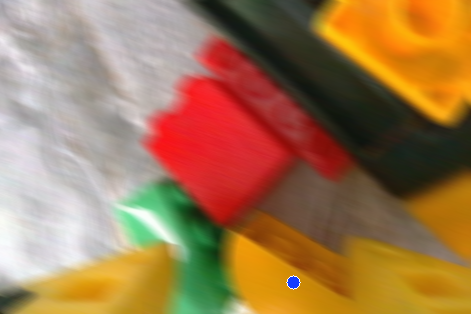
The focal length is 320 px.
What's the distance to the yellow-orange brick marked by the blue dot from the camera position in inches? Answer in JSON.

{"result_in": 4}

